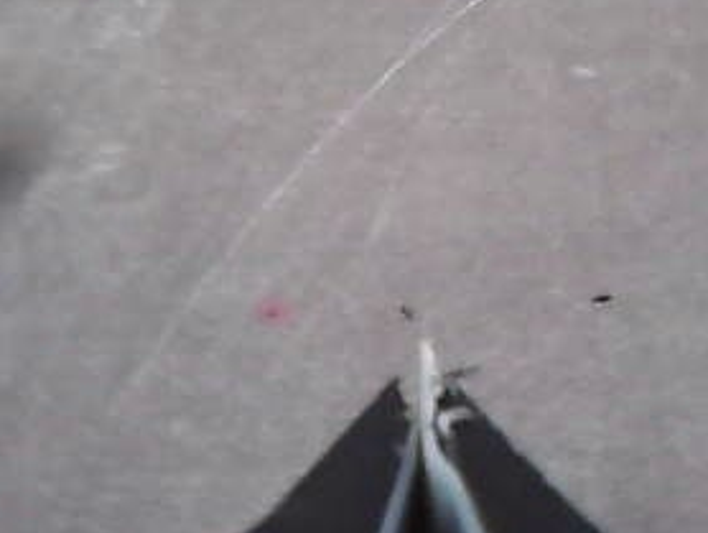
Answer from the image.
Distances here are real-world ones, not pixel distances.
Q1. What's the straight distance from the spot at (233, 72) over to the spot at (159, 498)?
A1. 18.7 centimetres

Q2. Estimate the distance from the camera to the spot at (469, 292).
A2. 31.1 centimetres

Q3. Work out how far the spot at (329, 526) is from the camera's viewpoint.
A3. 9.5 centimetres

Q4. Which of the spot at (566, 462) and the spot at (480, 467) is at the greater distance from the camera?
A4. the spot at (566, 462)

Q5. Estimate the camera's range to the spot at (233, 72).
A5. 41.0 centimetres

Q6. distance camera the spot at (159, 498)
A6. 26.8 centimetres

